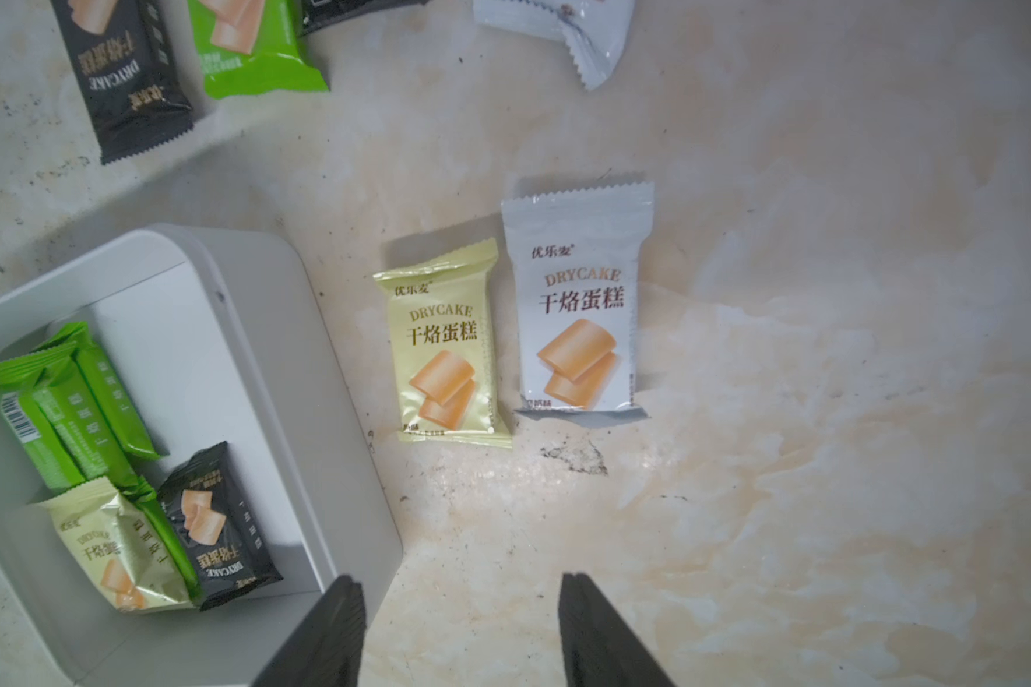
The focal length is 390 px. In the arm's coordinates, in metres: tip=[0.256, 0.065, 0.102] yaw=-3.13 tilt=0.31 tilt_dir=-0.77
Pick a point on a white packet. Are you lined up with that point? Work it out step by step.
White packet: pixel (578, 233)
Spot straight below the gripper: (509, 428)
Error right in the image ≈ 0.024 m
Error up in the image ≈ 0.077 m
Image right, in the arm's axes = (cos(yaw), sin(yaw)) = (cos(-3.13), sin(-3.13)) = (-1.000, -0.012)
Image up, in the arm's axes = (-sin(yaw), cos(yaw)) = (0.012, -1.000)
Move = error right · image right + error up · image up = 0.024 · (-1.000, -0.012) + 0.077 · (0.012, -1.000) = (-0.023, -0.077) m
New position = tip + move = (0.256, 0.065) + (-0.023, -0.077) = (0.233, -0.012) m
Distance to move = √((-0.023)² + (-0.077)²) = 0.080 m
Lined up (within 0.02 m)? 0.080 ≥ 0.02, so no
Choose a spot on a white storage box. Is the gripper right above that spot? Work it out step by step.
White storage box: pixel (205, 370)
Spot straight below the gripper: (509, 428)
Error right in the image ≈ -0.163 m
Error up in the image ≈ 0.013 m
Image right, in the arm's axes = (cos(yaw), sin(yaw)) = (cos(-3.13), sin(-3.13)) = (-1.000, -0.012)
Image up, in the arm's axes = (-sin(yaw), cos(yaw)) = (0.012, -1.000)
Move = error right · image right + error up · image up = -0.163 · (-1.000, -0.012) + 0.013 · (0.012, -1.000) = (0.163, -0.011) m
New position = tip + move = (0.256, 0.065) + (0.163, -0.011) = (0.419, 0.054) m
Distance to move = √(0.163² + (-0.011)²) = 0.163 m
Lined up (within 0.02 m)? 0.163 ≥ 0.02, so no
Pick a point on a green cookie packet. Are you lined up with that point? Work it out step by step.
Green cookie packet: pixel (244, 20)
Spot straight below the gripper: (509, 428)
Error right in the image ≈ -0.105 m
Error up in the image ≈ 0.151 m
Image right, in the arm's axes = (cos(yaw), sin(yaw)) = (cos(-3.13), sin(-3.13)) = (-1.000, -0.012)
Image up, in the arm's axes = (-sin(yaw), cos(yaw)) = (0.012, -1.000)
Move = error right · image right + error up · image up = -0.105 · (-1.000, -0.012) + 0.151 · (0.012, -1.000) = (0.107, -0.150) m
New position = tip + move = (0.256, 0.065) + (0.107, -0.150) = (0.363, -0.085) m
Distance to move = √(0.107² + (-0.150)²) = 0.184 m
Lined up (within 0.02 m)? 0.184 ≥ 0.02, so no
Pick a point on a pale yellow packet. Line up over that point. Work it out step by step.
Pale yellow packet: pixel (438, 309)
Spot straight below the gripper: (509, 428)
Error right in the image ≈ -0.030 m
Error up in the image ≈ 0.048 m
Image right, in the arm's axes = (cos(yaw), sin(yaw)) = (cos(-3.13), sin(-3.13)) = (-1.000, -0.012)
Image up, in the arm's axes = (-sin(yaw), cos(yaw)) = (0.012, -1.000)
Move = error right · image right + error up · image up = -0.030 · (-1.000, -0.012) + 0.048 · (0.012, -1.000) = (0.031, -0.048) m
New position = tip + move = (0.256, 0.065) + (0.031, -0.048) = (0.287, 0.017) m
Distance to move = √(0.031² + (-0.048)²) = 0.057 m
Lined up already (within 0.02 m)? 0.057 ≥ 0.02, so no
